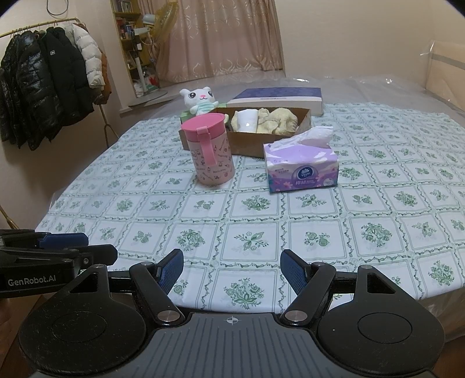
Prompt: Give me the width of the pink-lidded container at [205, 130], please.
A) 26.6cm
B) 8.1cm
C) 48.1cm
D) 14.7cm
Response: B)

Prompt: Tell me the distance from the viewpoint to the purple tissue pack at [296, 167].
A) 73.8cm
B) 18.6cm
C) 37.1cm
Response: C)

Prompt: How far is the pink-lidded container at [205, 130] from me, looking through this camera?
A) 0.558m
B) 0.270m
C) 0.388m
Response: C)

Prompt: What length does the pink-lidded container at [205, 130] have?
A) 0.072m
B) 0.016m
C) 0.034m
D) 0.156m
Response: D)

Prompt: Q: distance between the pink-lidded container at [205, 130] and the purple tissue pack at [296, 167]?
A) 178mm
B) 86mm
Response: A)

